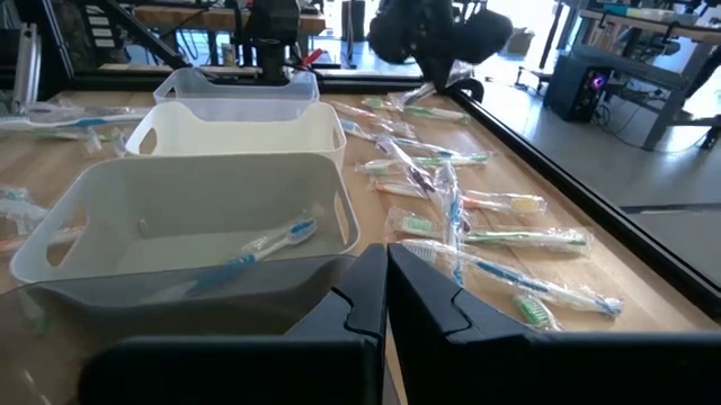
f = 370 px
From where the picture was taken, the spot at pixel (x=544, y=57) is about 3735 mm away.
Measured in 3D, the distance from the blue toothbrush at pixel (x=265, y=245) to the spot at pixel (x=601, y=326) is 285 mm.
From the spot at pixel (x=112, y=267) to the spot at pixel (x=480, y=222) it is 347 mm.
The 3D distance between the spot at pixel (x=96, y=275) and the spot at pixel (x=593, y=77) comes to 3782 mm.
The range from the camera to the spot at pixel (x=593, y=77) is 3129 mm.
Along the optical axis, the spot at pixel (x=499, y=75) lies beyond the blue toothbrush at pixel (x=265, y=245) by 3633 mm.
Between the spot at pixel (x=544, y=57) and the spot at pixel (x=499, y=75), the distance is 455 mm.
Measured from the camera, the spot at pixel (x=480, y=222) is 396 mm away.
